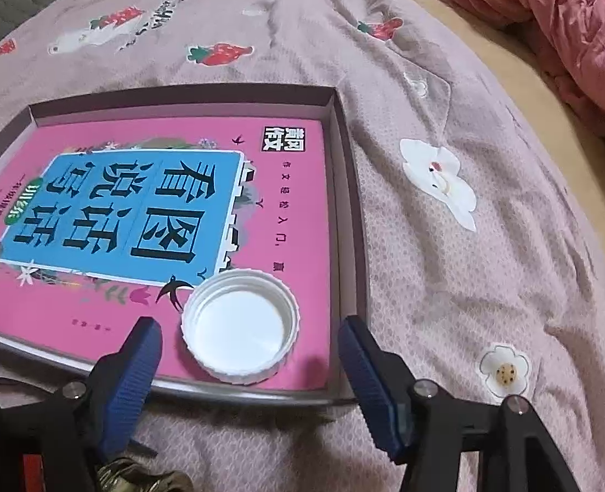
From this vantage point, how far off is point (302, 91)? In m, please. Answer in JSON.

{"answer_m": 0.24}

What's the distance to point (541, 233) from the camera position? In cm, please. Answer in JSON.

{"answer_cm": 20}

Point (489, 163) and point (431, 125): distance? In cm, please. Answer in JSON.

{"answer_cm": 7}

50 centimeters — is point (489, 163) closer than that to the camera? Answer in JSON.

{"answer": true}

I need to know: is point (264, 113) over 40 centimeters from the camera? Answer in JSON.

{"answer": false}

